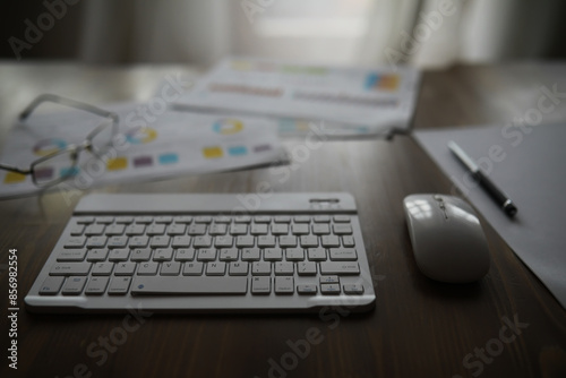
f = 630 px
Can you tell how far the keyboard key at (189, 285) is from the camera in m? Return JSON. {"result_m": 0.459}
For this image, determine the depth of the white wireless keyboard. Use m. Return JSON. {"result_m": 0.481}
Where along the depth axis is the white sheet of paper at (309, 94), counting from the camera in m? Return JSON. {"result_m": 0.725}
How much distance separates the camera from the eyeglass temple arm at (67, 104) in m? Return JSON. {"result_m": 0.704}
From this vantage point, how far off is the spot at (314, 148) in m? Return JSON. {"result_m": 0.631}
